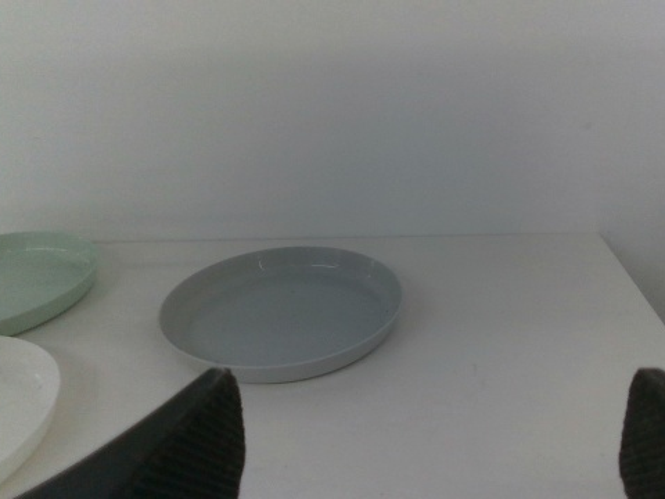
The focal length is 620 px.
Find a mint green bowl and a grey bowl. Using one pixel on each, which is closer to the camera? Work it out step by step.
Mint green bowl: pixel (20, 277), depth ≈ 58.6 cm
Grey bowl: pixel (283, 308), depth ≈ 51.9 cm
Compare the depths: 51.9 < 58.6
Closer to the camera: grey bowl
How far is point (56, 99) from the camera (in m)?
0.588
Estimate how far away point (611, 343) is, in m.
0.470
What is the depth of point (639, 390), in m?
0.112
